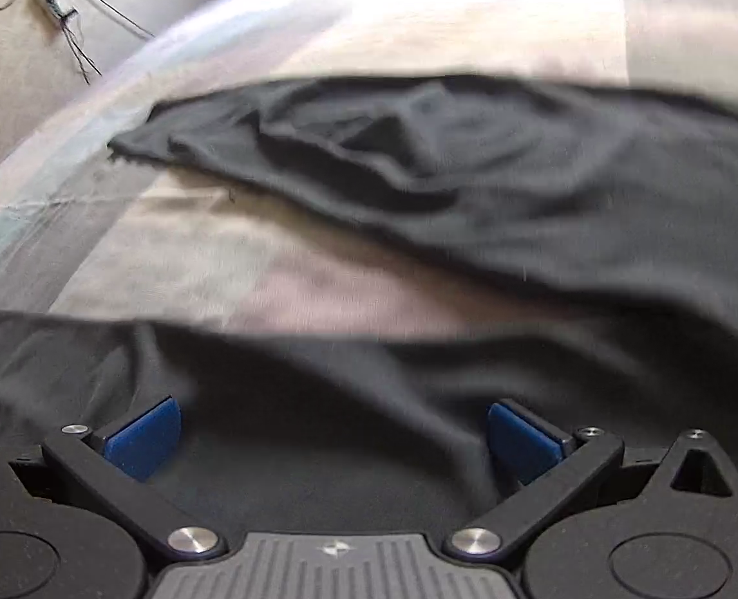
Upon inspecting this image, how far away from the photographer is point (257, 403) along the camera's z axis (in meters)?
0.182

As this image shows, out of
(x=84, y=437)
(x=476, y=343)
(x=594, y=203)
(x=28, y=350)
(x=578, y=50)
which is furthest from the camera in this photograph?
(x=578, y=50)

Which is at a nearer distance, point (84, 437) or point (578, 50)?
point (84, 437)

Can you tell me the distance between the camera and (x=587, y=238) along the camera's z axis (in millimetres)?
187

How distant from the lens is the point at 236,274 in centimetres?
25.1

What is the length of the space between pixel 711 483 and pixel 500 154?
21.2cm

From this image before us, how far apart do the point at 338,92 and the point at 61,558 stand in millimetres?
376

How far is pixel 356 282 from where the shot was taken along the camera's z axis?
21.8cm

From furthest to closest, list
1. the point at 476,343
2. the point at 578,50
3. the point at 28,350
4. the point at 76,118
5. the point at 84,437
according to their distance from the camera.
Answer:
1. the point at 76,118
2. the point at 578,50
3. the point at 28,350
4. the point at 476,343
5. the point at 84,437

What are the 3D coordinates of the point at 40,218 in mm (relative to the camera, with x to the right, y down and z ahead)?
(-365, -90, 439)

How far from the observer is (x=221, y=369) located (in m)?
0.196

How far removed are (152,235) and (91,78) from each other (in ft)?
5.754

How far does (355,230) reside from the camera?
24.0 cm

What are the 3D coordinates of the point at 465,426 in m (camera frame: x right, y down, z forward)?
(0.032, 0.041, 0.150)

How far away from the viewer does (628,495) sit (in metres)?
0.083

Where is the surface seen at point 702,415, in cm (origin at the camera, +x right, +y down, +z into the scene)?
(10.6, 3.7, 12.2)

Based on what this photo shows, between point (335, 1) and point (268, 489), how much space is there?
71.6 centimetres

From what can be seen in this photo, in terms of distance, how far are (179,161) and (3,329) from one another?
8.05 inches

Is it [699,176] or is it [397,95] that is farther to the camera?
[397,95]

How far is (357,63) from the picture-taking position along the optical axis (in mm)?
405

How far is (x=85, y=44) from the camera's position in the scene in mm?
1462

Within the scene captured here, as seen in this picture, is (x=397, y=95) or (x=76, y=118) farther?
(x=76, y=118)

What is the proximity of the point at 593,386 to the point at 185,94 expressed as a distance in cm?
56.5
